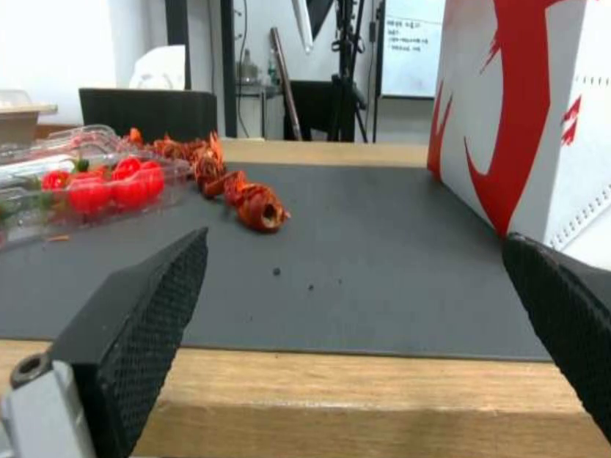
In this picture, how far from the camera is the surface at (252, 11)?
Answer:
roughly 103.8 inches
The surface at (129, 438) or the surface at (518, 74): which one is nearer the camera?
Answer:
the surface at (129, 438)
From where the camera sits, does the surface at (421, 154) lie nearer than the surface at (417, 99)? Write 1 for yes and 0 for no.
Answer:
1
